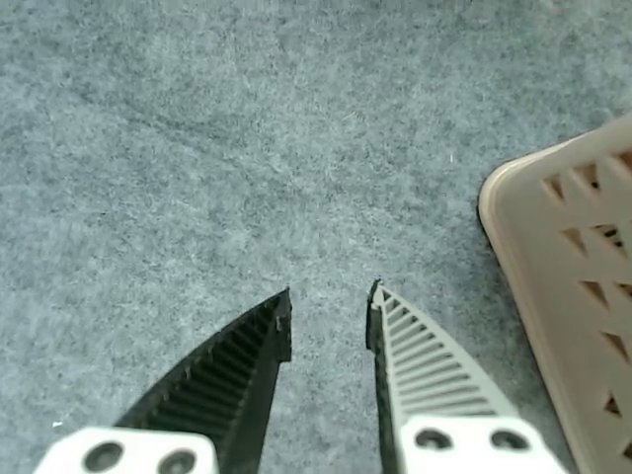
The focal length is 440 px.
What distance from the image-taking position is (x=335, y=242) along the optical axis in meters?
0.17

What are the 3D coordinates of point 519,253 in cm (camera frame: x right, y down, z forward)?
(7.3, 0.6, 16.0)

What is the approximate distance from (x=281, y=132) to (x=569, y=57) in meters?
0.12

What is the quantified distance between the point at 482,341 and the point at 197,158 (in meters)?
0.13

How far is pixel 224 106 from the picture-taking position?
6.94 inches

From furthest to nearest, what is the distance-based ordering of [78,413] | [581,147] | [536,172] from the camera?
[78,413] → [536,172] → [581,147]

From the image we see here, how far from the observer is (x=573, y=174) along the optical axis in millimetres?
116

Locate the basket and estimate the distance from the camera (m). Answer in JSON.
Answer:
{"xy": [564, 256], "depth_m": 0.133}

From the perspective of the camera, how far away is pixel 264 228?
0.569 ft

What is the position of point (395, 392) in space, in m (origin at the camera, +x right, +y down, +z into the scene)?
(0.016, 0.030, 0.087)

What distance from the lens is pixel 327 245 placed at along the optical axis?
0.17 meters

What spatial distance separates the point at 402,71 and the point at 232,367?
134 mm

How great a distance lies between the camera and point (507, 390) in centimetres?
17.1

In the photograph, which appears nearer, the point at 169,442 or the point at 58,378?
the point at 169,442

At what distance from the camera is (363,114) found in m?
0.18

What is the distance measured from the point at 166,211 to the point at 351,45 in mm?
98

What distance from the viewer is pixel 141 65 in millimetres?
177

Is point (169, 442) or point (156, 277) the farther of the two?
point (156, 277)
